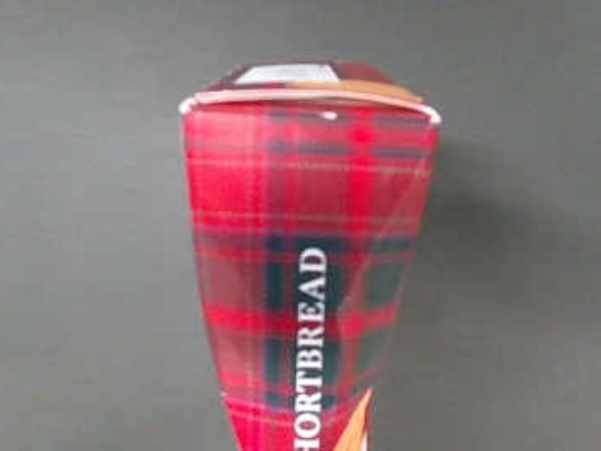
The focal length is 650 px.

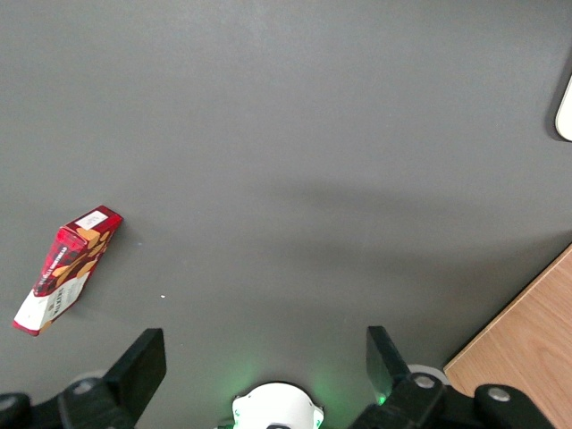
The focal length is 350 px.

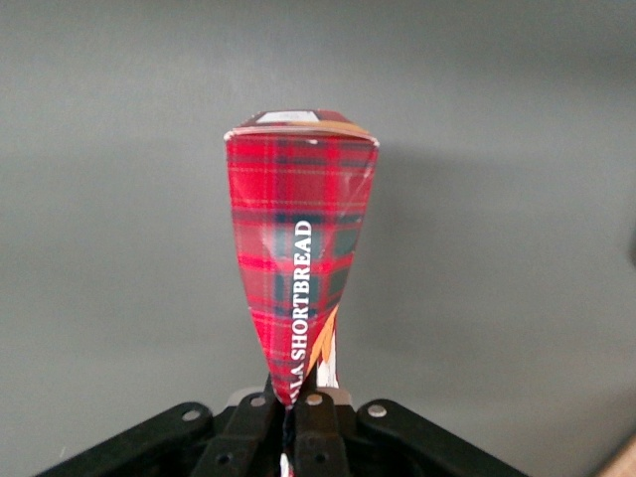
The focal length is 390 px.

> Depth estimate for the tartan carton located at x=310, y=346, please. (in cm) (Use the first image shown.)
10.4 centimeters
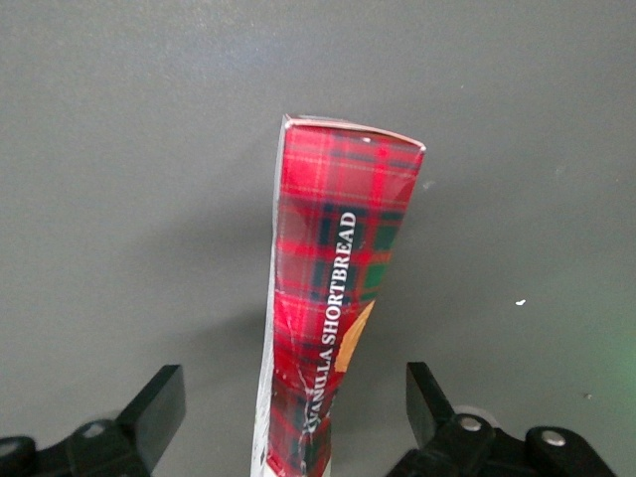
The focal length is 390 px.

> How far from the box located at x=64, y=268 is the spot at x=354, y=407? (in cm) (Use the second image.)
60.4 centimeters
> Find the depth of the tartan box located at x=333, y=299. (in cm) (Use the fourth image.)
12.3 centimeters
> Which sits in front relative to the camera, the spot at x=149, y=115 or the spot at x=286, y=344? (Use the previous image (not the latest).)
The spot at x=286, y=344
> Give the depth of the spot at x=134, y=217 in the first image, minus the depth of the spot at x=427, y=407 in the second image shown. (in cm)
21.9 centimeters
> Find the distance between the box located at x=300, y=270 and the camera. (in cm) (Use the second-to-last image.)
10.5 centimeters
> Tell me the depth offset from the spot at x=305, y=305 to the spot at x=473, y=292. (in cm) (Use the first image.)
20.6 centimeters
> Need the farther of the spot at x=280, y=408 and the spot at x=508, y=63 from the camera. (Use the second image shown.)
The spot at x=280, y=408
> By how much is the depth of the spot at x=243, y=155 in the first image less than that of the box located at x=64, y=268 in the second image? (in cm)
40.9 centimeters
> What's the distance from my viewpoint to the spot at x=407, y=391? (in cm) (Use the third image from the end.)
9.8 centimeters
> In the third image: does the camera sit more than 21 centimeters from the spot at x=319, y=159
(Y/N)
N
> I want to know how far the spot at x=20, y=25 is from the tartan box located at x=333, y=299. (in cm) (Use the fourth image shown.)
19.0 centimeters
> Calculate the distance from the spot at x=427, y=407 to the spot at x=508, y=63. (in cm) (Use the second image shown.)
54.2 centimeters
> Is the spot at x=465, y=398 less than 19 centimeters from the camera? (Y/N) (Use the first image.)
N
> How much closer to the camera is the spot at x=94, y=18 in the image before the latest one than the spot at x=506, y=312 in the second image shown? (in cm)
26.1 centimeters
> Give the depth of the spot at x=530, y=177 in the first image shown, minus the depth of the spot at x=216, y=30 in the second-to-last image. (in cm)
-4.7 centimeters
